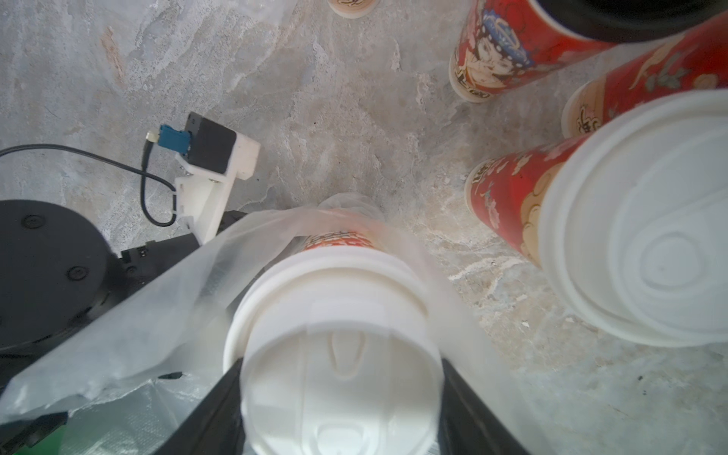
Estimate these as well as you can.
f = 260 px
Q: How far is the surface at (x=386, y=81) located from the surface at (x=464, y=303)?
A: around 23.9 centimeters
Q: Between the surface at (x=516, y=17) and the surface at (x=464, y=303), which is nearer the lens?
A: the surface at (x=516, y=17)
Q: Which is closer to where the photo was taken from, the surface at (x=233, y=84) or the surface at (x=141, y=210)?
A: the surface at (x=233, y=84)
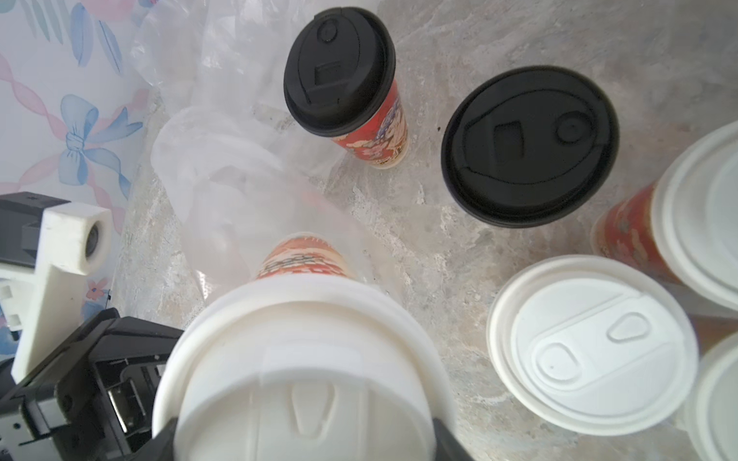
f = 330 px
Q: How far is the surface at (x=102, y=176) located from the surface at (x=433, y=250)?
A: around 61.4 centimeters
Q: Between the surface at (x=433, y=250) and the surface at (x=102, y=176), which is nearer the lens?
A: the surface at (x=433, y=250)
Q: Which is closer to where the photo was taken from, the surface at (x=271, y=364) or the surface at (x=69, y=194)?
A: the surface at (x=271, y=364)
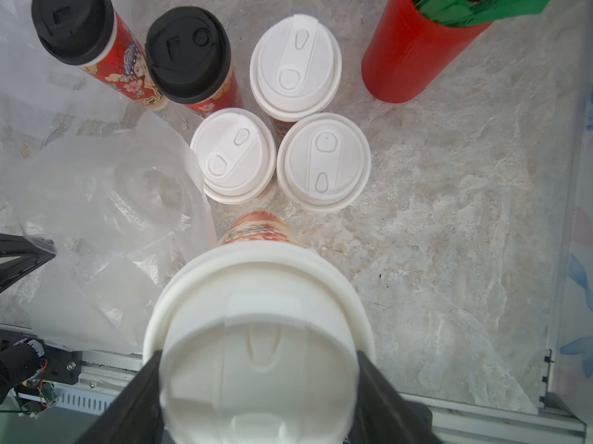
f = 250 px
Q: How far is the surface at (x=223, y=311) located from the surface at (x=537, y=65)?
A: around 57.1 centimeters
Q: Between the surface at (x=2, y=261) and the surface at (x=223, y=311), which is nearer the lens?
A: the surface at (x=223, y=311)
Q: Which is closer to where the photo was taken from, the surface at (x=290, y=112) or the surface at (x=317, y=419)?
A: the surface at (x=317, y=419)
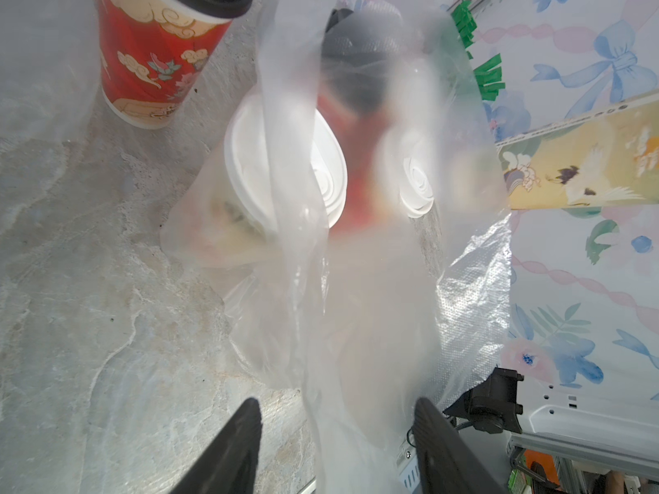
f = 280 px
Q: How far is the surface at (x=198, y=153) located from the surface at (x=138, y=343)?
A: around 19.1 centimeters
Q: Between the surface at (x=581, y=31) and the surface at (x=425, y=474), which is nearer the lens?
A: the surface at (x=425, y=474)
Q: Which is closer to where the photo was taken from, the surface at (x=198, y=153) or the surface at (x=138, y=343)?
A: the surface at (x=138, y=343)
